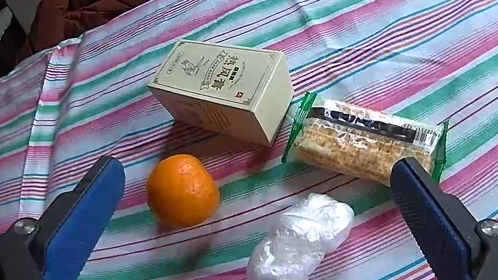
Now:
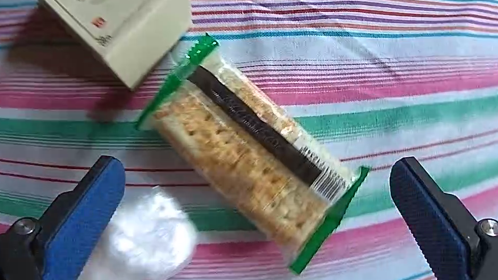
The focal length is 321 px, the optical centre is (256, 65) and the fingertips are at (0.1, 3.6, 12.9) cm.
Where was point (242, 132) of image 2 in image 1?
[355, 130]
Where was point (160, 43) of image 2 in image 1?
[279, 104]
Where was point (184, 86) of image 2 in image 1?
[306, 122]
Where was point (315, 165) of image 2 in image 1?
[409, 129]
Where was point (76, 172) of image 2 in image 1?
[247, 214]
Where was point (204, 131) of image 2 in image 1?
[331, 140]
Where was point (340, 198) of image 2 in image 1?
[436, 144]
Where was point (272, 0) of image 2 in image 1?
[339, 57]
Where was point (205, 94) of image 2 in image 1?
[322, 119]
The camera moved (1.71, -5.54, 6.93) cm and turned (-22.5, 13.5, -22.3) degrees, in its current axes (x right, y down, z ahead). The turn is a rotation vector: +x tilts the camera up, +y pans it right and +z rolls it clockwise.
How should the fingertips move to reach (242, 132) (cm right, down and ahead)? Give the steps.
Match in image 1: (355, 130)
Lens distortion: small
Corrected for the turn = (355, 130) rotated by (22.5, -13.5, 22.3) degrees = (270, 22)
Shift in y = 22 − 132 = -110 px
Pixels from centre = 22 − 65 = -43 px
Depth = (focal length × move down − pixels from centre × move ahead) / shift = (321 × (-5.54) − (-43) × 6.93) / (-110) = (-1778.34 − (-297.99)) / (-110) = -1480.35 / (-110) = 13.5 cm
Right of the camera = (x − centre x) × depth / focal length = (242 − 256) × 13.5 / 321 = -0.6 cm
Down from the camera = (y − centre y) × depth / focal length = (132 − 65) × 13.5 / 321 = 2.8 cm
From the fingertips = (right, down, depth) − fingertips = (-0.6, 2.8, 13.5) − (0.1, 3.6, 12.9) = (-0.7, -0.8, 0.6) cm
Would closing now pinch that exact spot? maybe
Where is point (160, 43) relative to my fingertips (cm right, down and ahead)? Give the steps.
Match in image 1: (279, 104)
Lens distortion: small
Corrected for the turn = (279, 104) rotated by (22.5, -13.5, 22.3) degrees = (211, -31)
Shift in y = -31 − 43 = -74 px
Pixels from centre = -31 − 65 = -96 px
Depth = (focal length × move down − pixels from centre × move ahead) / shift = (321 × (-5.54) − (-96) × 6.93) / (-74) = (-1778.34 − (-665.28)) / (-74) = -1113.06 / (-74) = 15.0 cm
Right of the camera ≈ -4.7 cm
Down from the camera ≈ -1.1 cm
From the fingertips = (right, down, depth) − fingertips = (-4.7, -1.1, 15.0) − (0.1, 3.6, 12.9) = (-4.8, -4.7, 2.1) cm
Would closing now pinch that exact spot? no
